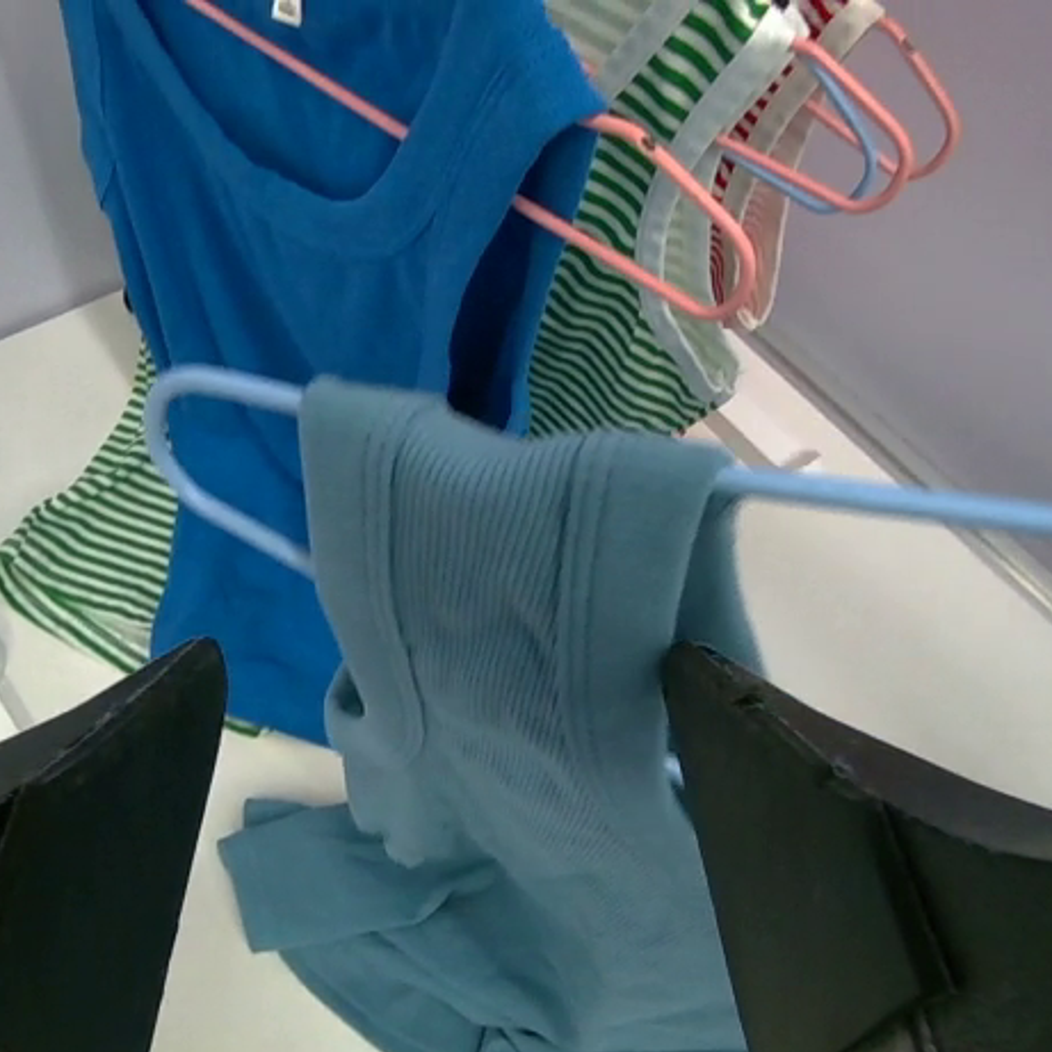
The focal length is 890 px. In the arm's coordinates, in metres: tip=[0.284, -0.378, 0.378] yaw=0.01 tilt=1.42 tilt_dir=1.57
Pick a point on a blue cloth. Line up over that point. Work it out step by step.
Blue cloth: pixel (295, 245)
Where the gripper would land: (434, 762)
Error right in the image ≈ -0.062 m
Error up in the image ≈ 0.258 m
Image right, in the arm's axes = (cos(yaw), sin(yaw)) = (cos(0.01), sin(0.01)) = (1.000, 0.010)
Image up, in the arm's axes = (-sin(yaw), cos(yaw)) = (-0.010, 1.000)
Move = error right × image right + error up × image up = -0.062 × (1.000, 0.010) + 0.258 × (-0.010, 1.000) = (-0.065, 0.257) m
New position = tip + move = (0.284, -0.378) + (-0.065, 0.257) = (0.219, -0.121) m
Distance to move = √((-0.065)² + 0.257²) = 0.265 m
Already lined up (within 0.02 m)? 0.265 ≥ 0.02, so no
